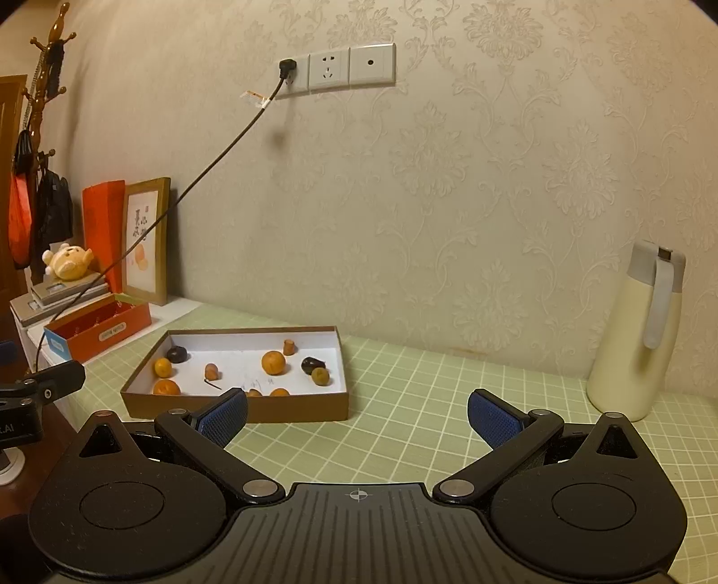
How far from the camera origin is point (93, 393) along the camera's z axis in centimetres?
43.0

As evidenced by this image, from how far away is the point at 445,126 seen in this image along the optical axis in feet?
1.64

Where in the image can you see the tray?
(251,409)

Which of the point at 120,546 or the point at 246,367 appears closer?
the point at 120,546

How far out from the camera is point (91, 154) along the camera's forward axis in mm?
945

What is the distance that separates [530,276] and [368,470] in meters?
0.42

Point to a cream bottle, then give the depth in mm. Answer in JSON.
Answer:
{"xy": [637, 333], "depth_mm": 356}

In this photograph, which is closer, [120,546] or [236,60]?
[120,546]

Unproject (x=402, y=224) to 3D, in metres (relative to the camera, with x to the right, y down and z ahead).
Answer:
(0.082, -0.156, 0.593)

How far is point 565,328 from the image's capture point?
0.53m

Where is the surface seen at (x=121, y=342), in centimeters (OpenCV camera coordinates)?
(-52.5, 7.2, 60.9)

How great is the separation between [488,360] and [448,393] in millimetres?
158

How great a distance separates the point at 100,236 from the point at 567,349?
133.1 cm

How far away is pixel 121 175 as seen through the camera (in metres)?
0.88

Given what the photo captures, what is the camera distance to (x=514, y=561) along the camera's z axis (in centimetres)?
3.6

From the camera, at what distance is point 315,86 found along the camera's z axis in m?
0.55

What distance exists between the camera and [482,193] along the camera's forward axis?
1.697 ft

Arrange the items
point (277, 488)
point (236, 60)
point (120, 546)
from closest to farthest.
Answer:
1. point (120, 546)
2. point (277, 488)
3. point (236, 60)

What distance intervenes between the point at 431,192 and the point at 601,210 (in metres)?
0.31
